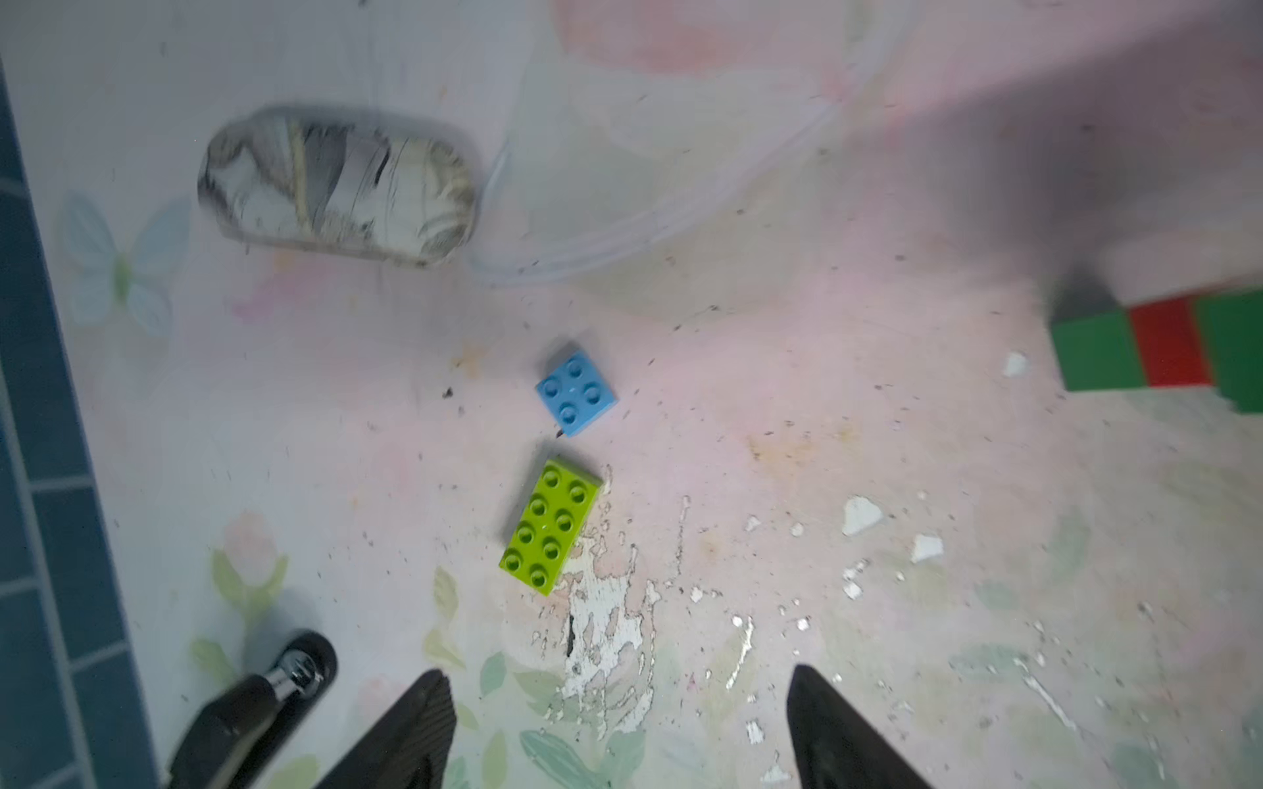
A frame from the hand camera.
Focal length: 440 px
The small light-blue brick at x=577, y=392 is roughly 3.3 cm across.
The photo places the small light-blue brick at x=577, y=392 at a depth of 24.2 cm.
